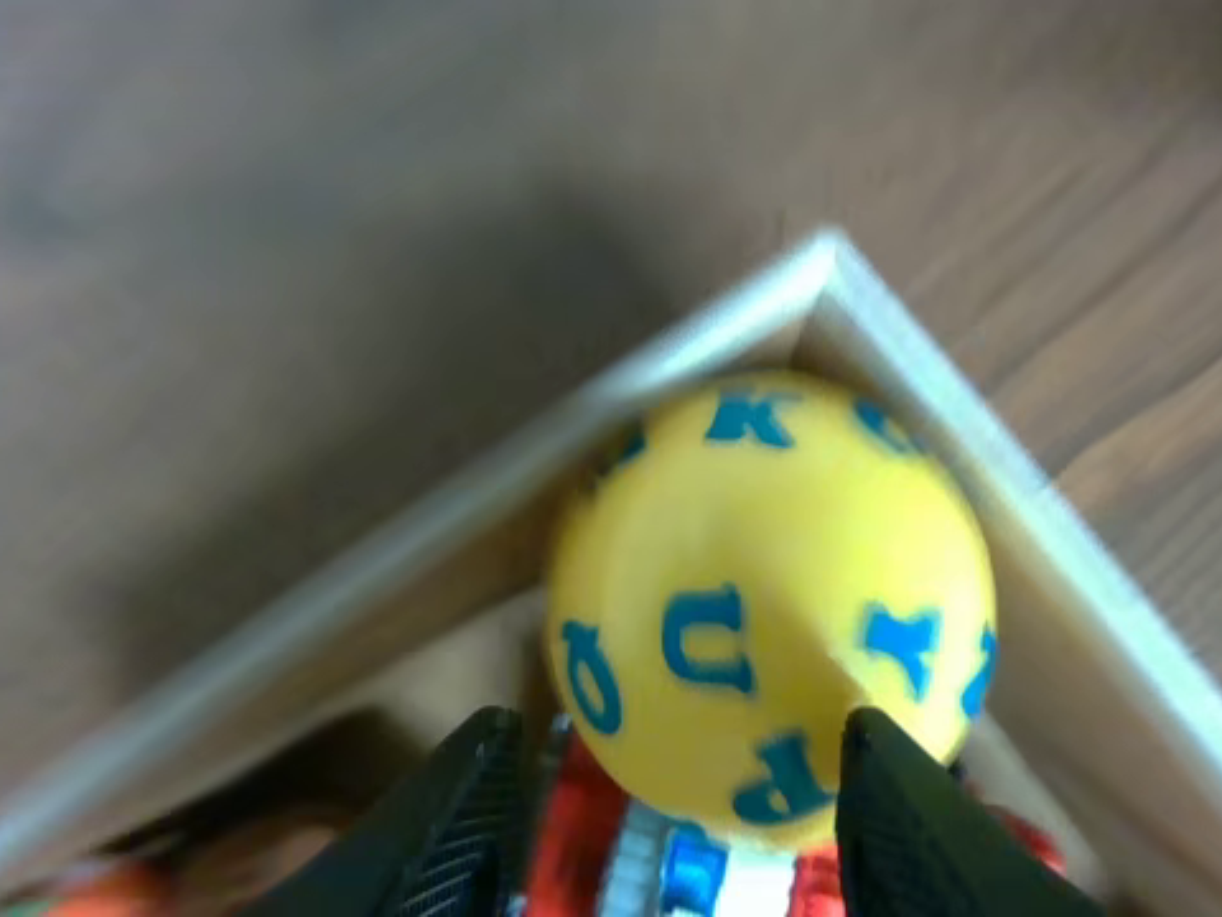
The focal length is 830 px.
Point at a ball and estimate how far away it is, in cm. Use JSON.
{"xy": [770, 576], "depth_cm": 10.2}
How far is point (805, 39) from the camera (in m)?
0.229
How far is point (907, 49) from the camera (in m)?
0.227
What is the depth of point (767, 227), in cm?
21.9
